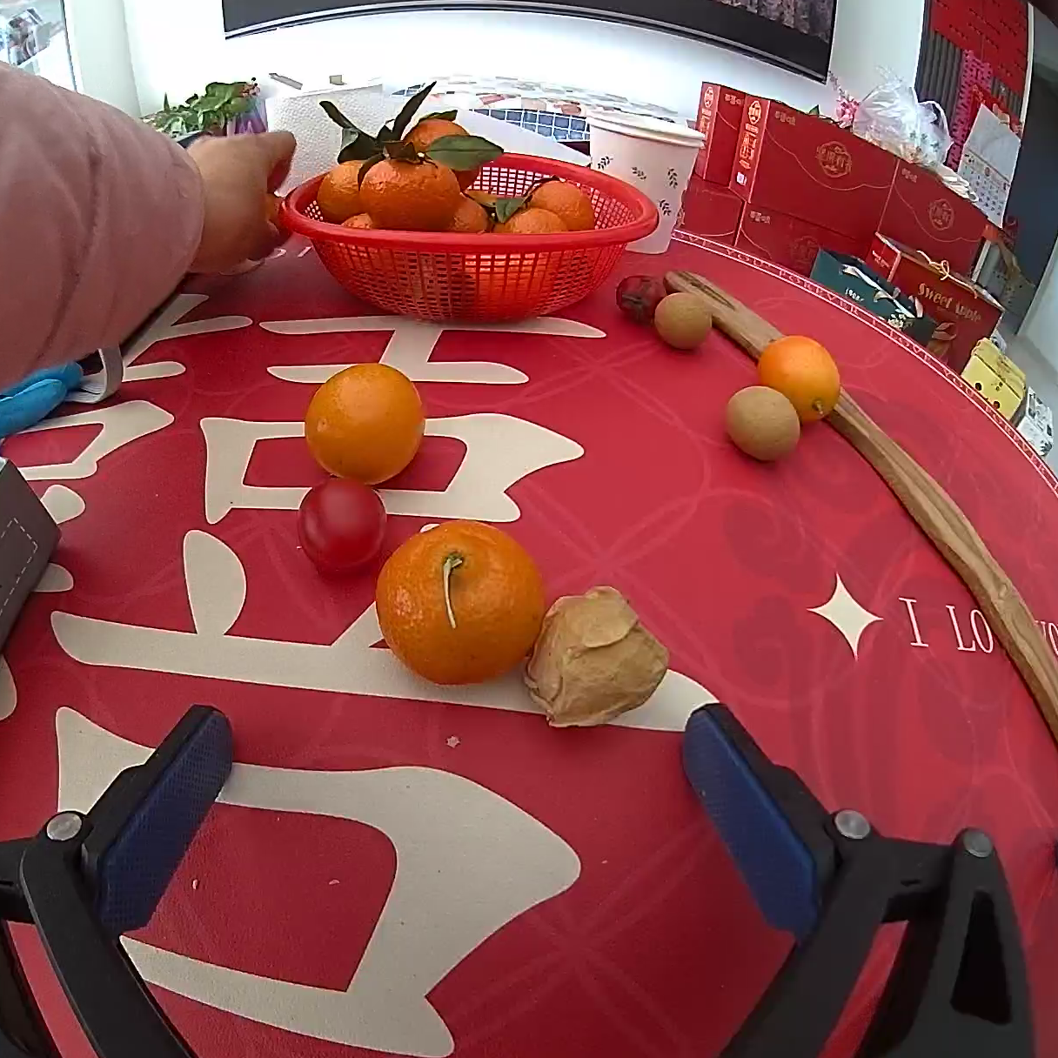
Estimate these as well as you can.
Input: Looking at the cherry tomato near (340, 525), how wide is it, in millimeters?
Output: 22 millimeters
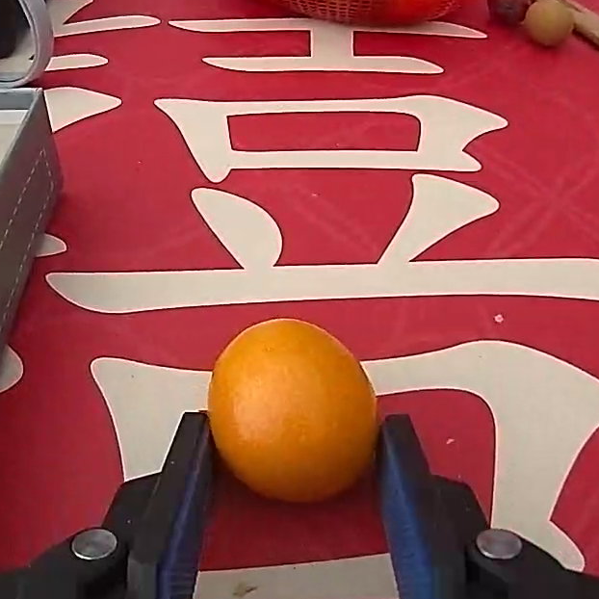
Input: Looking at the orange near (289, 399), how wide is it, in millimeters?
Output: 31 millimeters
